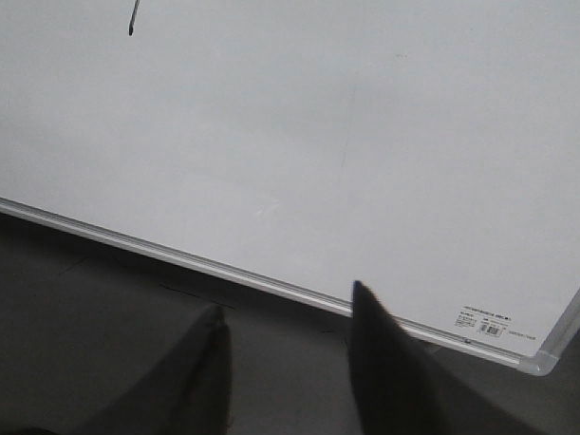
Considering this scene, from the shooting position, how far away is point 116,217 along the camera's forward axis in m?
0.489

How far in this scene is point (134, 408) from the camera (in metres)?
0.071

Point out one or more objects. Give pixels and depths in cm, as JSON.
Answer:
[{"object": "whiteboard", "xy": [363, 135], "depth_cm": 40.3}]

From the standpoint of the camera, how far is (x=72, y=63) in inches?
16.57

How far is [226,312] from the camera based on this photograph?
1.166 m

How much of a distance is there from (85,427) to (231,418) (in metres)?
0.021

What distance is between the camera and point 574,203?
1.293ft

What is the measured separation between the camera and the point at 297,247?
467mm

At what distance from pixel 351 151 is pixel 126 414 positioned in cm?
36.1

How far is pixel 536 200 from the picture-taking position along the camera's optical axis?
40.0 cm

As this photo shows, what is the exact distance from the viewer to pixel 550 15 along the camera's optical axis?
33.7cm

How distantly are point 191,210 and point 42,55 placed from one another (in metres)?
0.193

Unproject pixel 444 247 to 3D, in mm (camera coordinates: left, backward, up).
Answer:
(-143, -436, -28)

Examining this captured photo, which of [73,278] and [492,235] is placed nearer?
[492,235]

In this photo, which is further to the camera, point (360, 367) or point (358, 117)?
point (358, 117)

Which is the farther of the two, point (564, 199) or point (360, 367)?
point (564, 199)

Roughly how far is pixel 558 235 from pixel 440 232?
96 mm

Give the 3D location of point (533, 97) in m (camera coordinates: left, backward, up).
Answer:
(-0.187, -0.364, 0.092)
